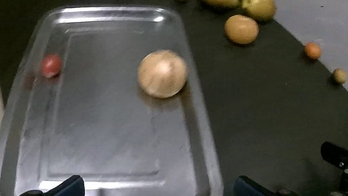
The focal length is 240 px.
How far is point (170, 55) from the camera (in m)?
0.24
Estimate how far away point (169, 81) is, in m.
0.24
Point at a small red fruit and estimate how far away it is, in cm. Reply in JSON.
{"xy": [51, 65], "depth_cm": 24.6}
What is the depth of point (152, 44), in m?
0.31
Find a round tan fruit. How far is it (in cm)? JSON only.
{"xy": [162, 74], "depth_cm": 23.3}
